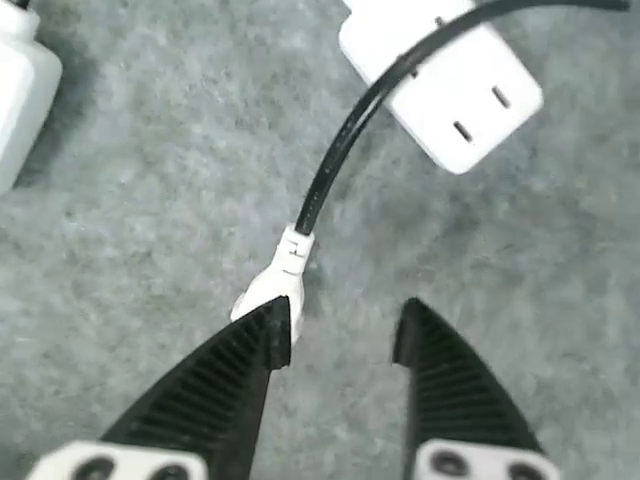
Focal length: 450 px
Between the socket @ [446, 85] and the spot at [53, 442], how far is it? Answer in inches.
8.0
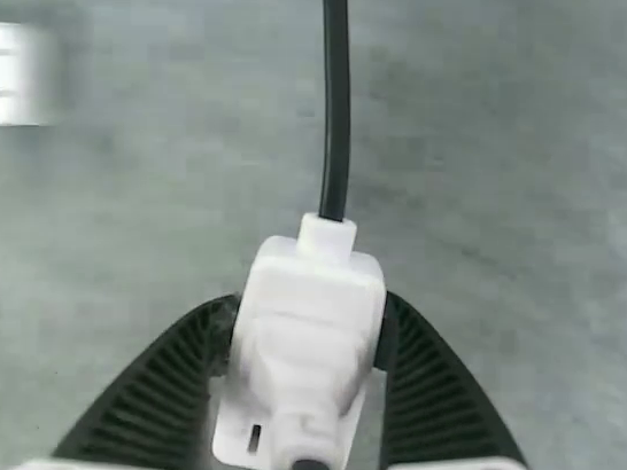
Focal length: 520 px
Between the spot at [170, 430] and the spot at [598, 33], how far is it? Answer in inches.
7.3
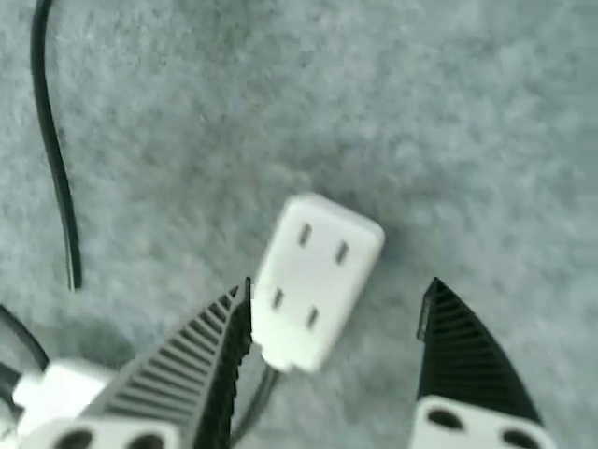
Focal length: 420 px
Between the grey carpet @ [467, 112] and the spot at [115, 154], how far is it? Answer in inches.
5.0
